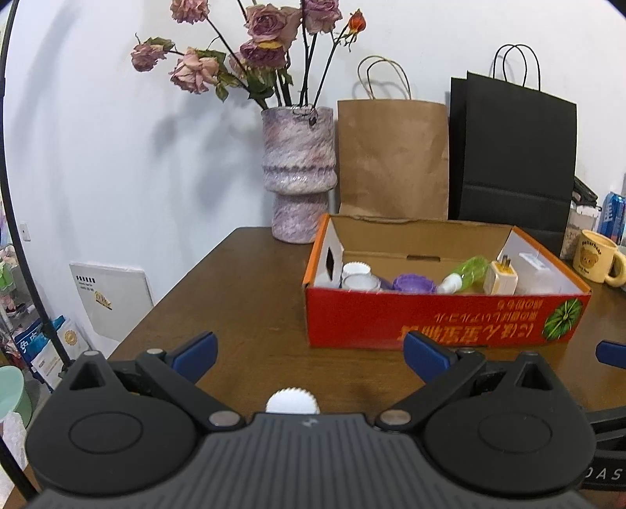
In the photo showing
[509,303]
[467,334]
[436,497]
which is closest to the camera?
[436,497]

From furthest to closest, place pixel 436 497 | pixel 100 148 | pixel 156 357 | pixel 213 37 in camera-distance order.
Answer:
1. pixel 100 148
2. pixel 213 37
3. pixel 156 357
4. pixel 436 497

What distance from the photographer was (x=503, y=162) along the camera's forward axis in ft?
1.305

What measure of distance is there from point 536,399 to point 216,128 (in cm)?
66.0

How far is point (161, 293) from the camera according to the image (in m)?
0.787

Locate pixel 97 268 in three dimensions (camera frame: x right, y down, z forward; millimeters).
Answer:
(-716, 21, 786)

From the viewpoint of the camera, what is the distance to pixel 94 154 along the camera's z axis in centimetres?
62.7

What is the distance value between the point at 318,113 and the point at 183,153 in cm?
35.5

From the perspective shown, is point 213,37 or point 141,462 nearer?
point 141,462

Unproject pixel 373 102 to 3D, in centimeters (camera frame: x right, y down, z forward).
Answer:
(11.1, -28.2, 45.5)

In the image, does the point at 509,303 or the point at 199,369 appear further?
the point at 509,303

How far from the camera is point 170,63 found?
502 millimetres

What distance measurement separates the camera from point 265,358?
26.6 cm

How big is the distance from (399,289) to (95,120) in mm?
868

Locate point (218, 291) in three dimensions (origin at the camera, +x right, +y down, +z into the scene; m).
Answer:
(-0.126, 0.040, 0.379)

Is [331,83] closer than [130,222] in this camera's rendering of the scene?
Yes

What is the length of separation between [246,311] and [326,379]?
0.458 ft

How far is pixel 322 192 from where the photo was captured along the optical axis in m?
0.501

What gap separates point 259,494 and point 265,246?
490 millimetres

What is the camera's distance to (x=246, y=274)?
0.421 meters

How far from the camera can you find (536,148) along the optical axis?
0.371 m

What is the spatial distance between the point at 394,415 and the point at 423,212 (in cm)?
48.3

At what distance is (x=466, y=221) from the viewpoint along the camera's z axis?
0.448m
